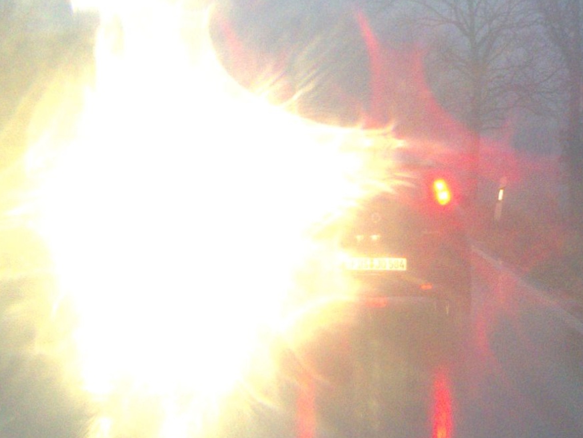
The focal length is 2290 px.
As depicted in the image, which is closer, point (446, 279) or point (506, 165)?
point (446, 279)

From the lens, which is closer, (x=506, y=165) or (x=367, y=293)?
(x=367, y=293)

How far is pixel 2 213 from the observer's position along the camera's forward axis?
135 feet

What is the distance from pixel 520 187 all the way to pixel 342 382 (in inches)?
884

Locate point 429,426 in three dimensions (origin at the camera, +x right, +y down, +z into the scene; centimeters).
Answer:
(113, 168, 1874)

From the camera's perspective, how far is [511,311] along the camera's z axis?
18.6 meters

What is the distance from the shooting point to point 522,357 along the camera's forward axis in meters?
18.7

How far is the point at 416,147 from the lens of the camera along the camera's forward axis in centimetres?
1881

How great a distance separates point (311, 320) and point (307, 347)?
0.78ft

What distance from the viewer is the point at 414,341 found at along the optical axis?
61.3ft

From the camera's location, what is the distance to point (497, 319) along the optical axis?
61.2 feet

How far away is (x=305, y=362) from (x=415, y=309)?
99 centimetres

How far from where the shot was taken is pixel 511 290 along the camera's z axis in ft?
61.1

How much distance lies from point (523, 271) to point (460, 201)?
0.79m

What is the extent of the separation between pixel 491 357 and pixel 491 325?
28cm

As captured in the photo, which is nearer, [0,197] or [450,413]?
[450,413]

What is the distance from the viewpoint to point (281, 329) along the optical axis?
18.7m

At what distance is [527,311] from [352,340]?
1.44m

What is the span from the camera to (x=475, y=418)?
734 inches

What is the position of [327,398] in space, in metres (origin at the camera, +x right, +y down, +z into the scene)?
(0.30, 1.47, 18.90)

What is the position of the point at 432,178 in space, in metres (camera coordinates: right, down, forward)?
(1.16, -0.33, 18.87)
